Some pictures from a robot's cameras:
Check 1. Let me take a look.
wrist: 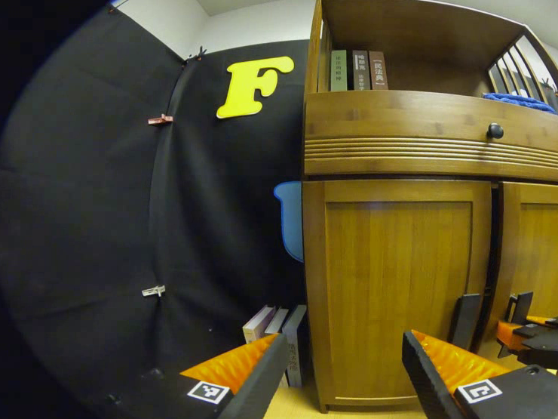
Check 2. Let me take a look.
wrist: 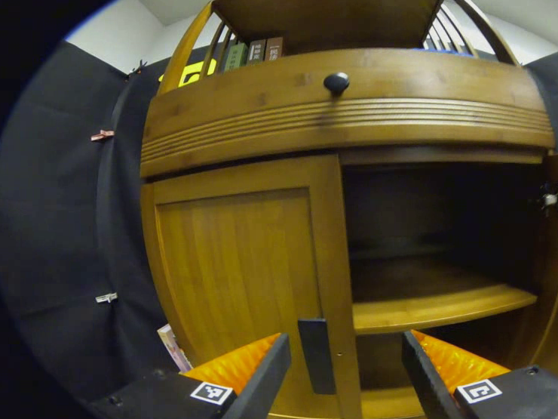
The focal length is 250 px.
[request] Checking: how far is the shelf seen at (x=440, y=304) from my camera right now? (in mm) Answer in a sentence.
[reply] The shelf seen at (x=440, y=304) is at a depth of 250 mm.
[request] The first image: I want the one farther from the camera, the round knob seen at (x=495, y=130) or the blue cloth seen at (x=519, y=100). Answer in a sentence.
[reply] Between the round knob seen at (x=495, y=130) and the blue cloth seen at (x=519, y=100), the one lying at greater depth is the blue cloth.
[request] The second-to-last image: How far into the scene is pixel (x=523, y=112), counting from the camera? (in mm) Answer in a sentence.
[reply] Pixel (x=523, y=112) lies at roughly 211 mm from the camera.
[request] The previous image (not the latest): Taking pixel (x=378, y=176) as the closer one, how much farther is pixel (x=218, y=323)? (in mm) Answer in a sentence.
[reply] The difference in camera distance, pixel (x=218, y=323) minus pixel (x=378, y=176), is 582 mm.
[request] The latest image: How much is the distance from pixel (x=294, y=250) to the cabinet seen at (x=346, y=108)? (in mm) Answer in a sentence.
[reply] The cabinet seen at (x=346, y=108) lies at a distance from pixel (x=294, y=250) of about 185 mm.
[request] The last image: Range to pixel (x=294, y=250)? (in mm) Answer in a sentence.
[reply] The depth at pixel (x=294, y=250) is 262 mm.
